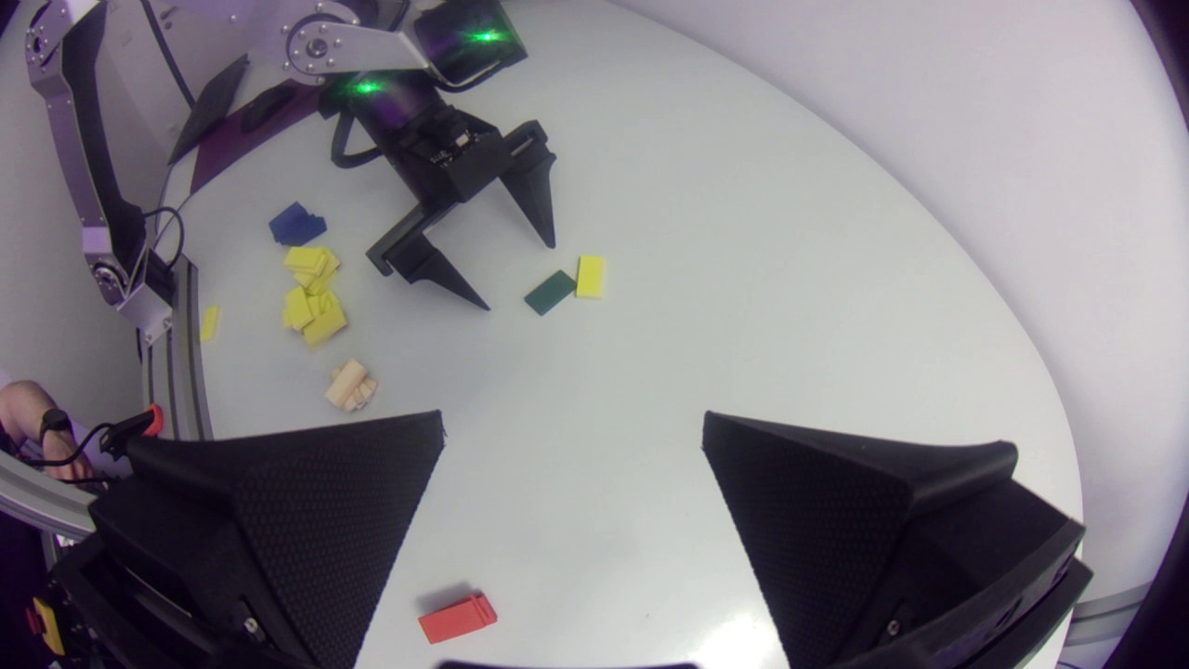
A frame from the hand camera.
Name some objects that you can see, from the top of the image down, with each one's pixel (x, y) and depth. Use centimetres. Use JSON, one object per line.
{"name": "blue block", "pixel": [293, 226], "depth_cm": 37.3}
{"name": "yellow block", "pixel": [297, 258], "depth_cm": 33.7}
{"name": "yellow block", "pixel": [591, 272], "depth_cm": 36.4}
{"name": "dark green block", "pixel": [559, 285], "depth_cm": 36.0}
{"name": "yellow block", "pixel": [298, 311], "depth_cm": 32.3}
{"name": "yellow block", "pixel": [329, 322], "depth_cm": 33.2}
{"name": "beige wooden block", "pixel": [352, 373], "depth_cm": 30.4}
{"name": "red block", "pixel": [473, 613], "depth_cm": 21.5}

